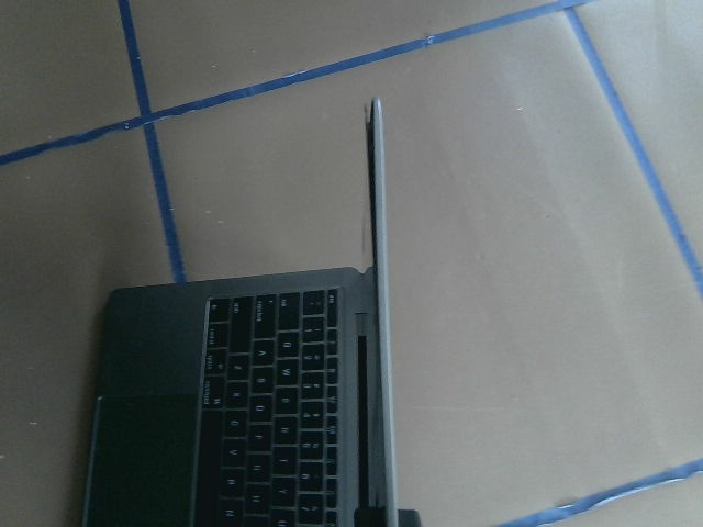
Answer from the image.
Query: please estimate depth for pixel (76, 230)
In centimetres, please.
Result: 42.9
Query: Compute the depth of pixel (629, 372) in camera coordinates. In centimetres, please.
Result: 38.6
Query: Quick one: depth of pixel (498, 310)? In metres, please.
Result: 0.401
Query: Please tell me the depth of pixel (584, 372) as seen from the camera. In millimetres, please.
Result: 387
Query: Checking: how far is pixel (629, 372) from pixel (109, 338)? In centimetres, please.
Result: 39.8
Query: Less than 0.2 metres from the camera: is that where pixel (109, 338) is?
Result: No
